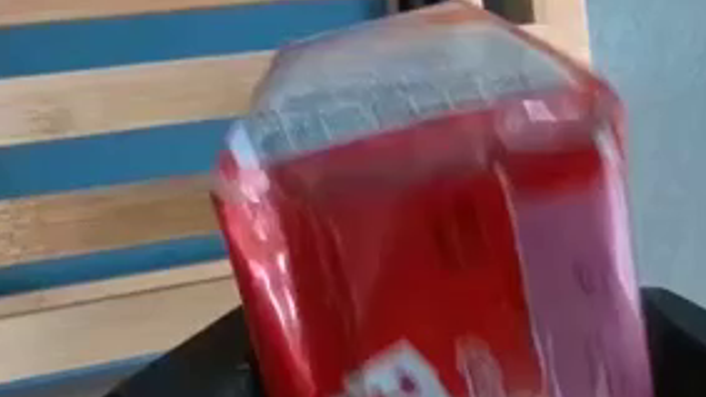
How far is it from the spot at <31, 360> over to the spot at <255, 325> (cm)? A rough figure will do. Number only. 13
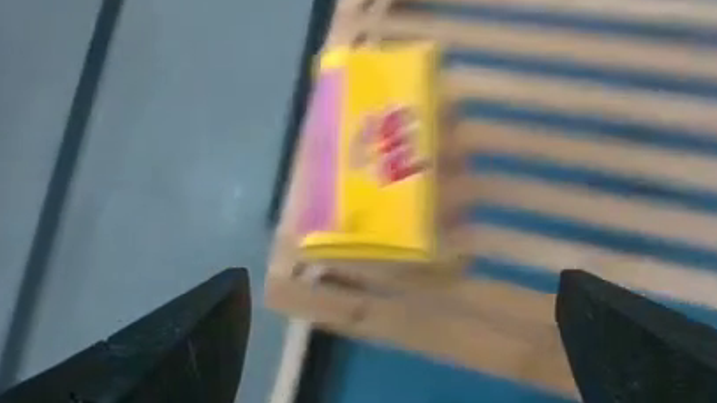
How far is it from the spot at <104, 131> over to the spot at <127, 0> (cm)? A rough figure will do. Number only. 39
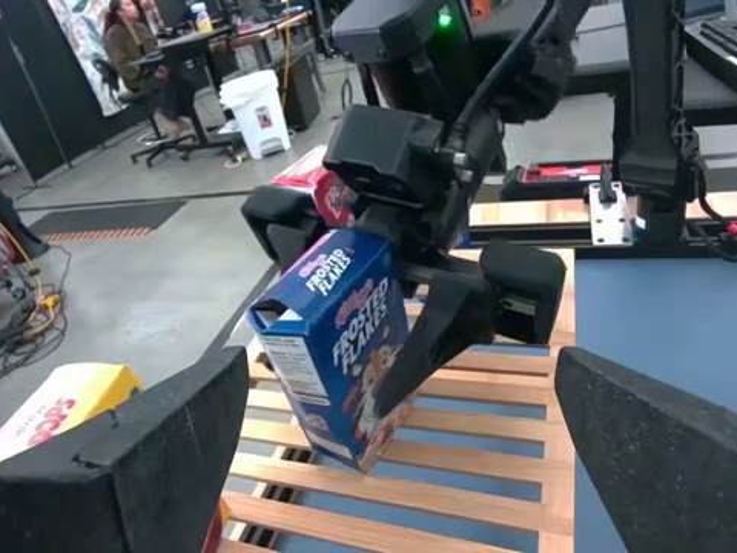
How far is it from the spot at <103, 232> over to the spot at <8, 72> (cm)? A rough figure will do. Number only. 229
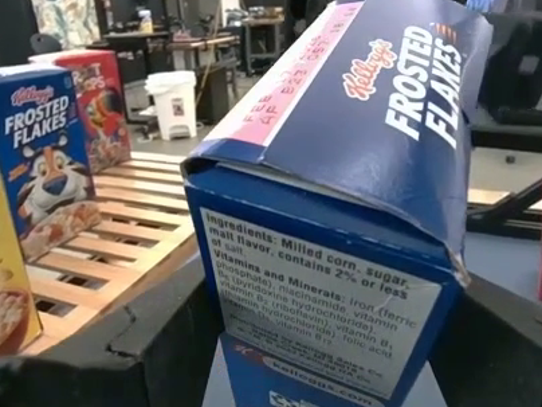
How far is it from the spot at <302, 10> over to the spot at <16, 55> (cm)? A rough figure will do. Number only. 577
